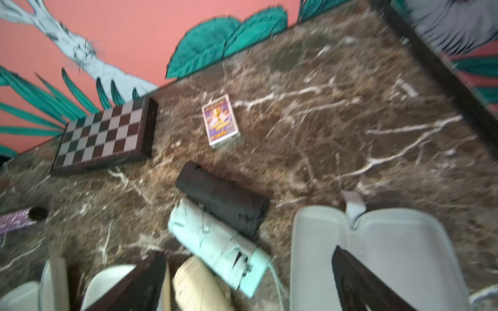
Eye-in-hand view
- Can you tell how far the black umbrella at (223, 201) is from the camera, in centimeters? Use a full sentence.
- Relative to the camera, the black umbrella at (223, 201) sits at a depth of 26.3 cm.
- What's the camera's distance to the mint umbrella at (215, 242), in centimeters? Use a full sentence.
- The mint umbrella at (215, 242) lies at roughly 24.5 cm from the camera.
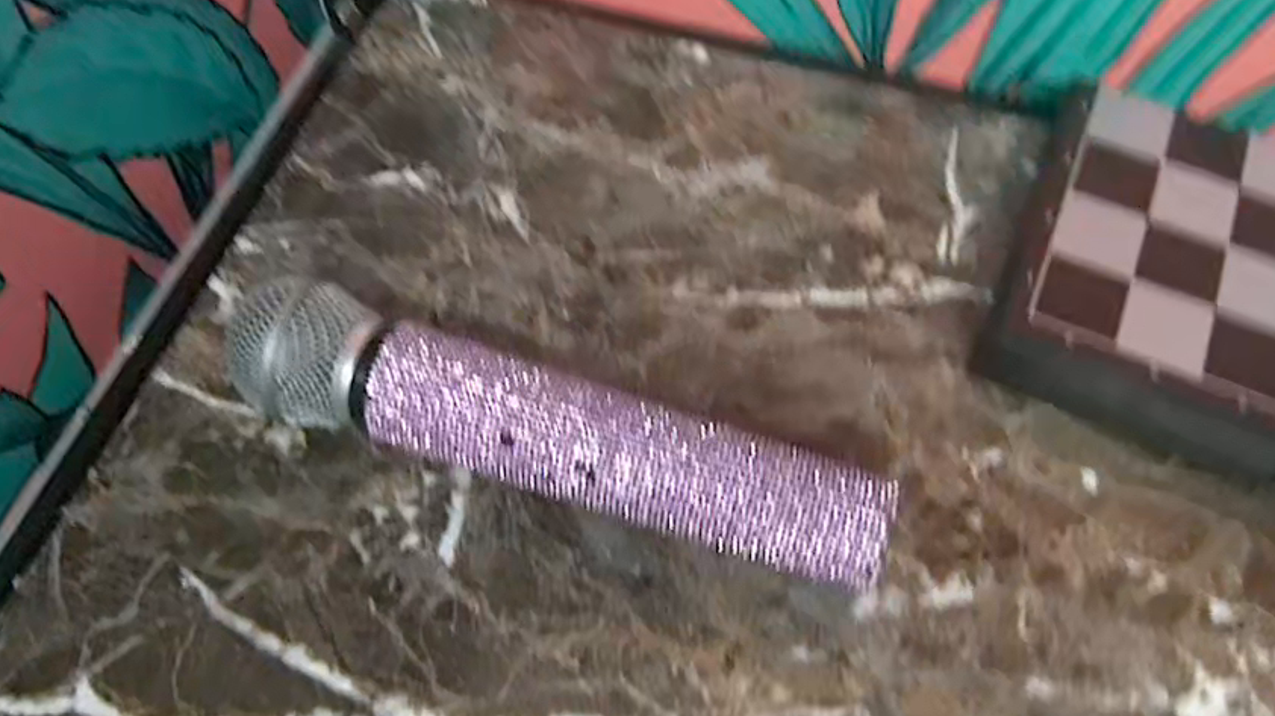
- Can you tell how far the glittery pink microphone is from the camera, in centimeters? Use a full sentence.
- Relative to the camera, the glittery pink microphone sits at a depth of 34.0 cm.
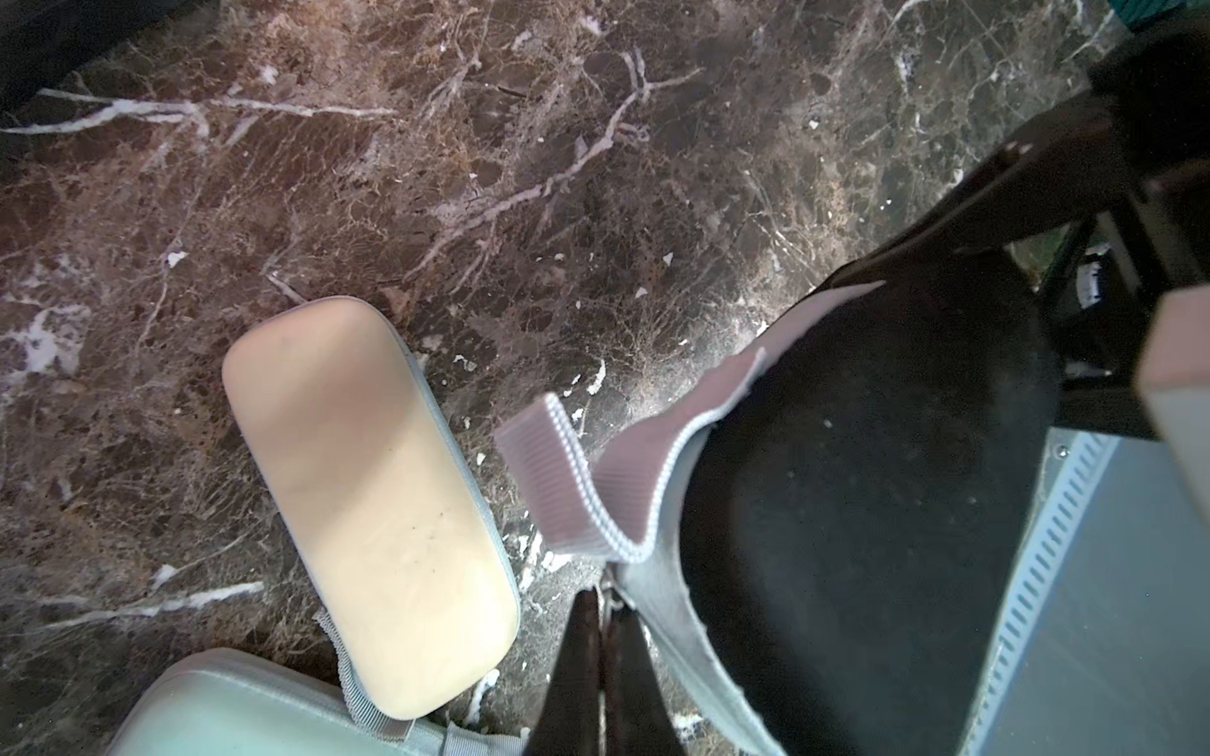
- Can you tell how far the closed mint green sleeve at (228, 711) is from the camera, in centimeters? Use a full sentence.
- Relative to the camera, the closed mint green sleeve at (228, 711) sits at a depth of 17.3 cm.
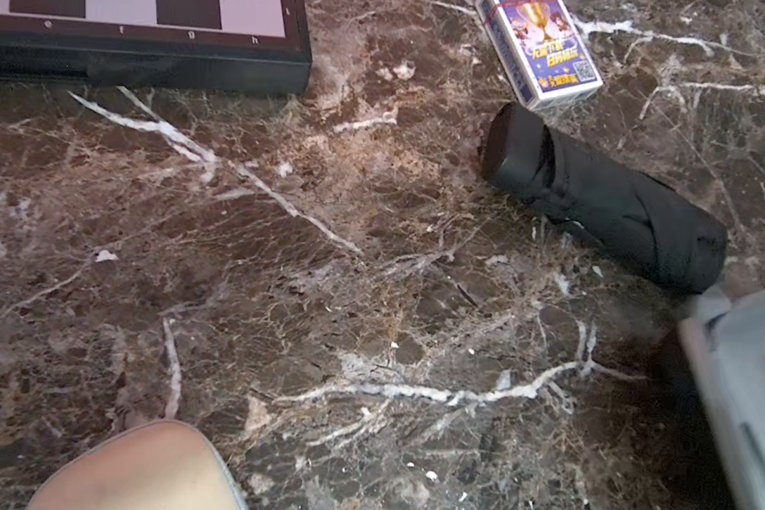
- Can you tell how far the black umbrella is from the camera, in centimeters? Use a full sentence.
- Relative to the camera, the black umbrella sits at a depth of 28.2 cm.
